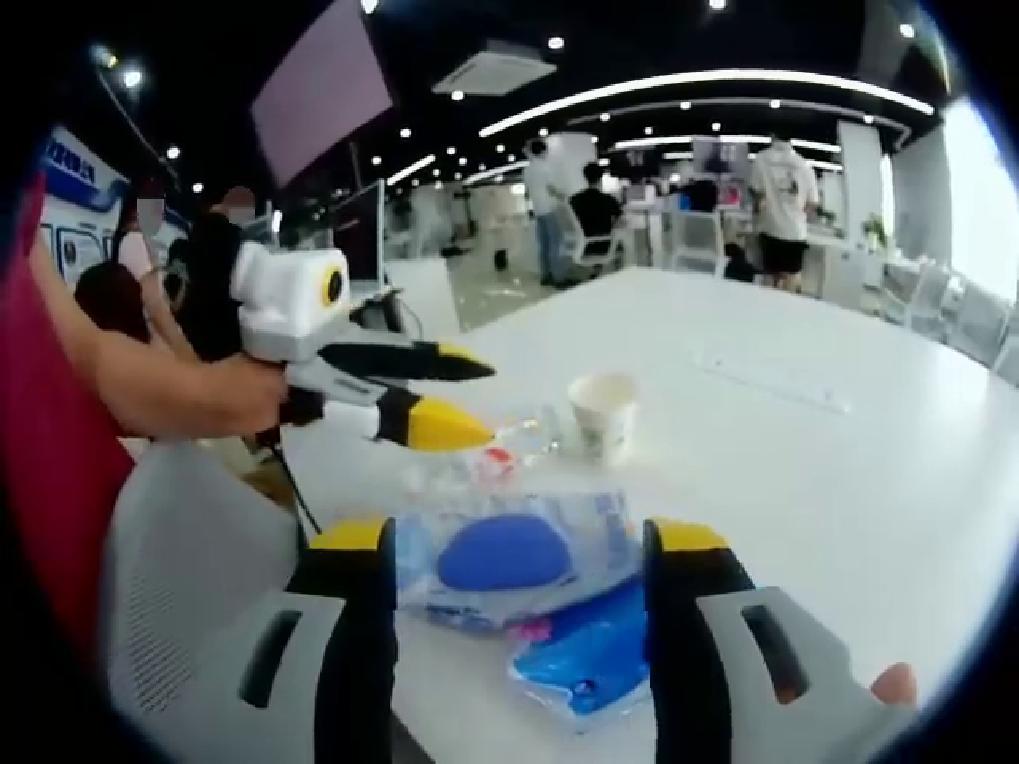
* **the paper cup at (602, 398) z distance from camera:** 13.4 in
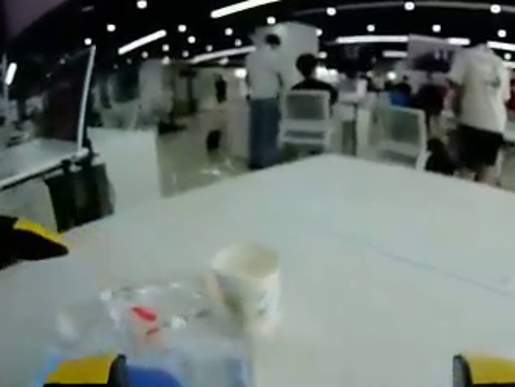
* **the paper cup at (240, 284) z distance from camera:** 11.9 in
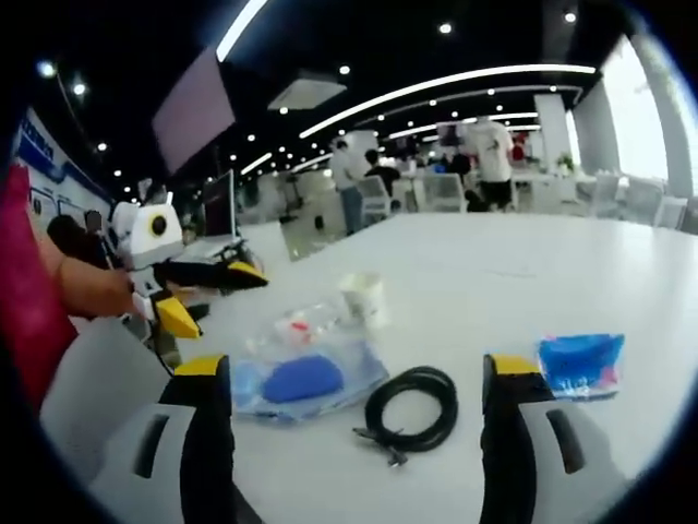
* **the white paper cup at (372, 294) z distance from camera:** 13.8 in
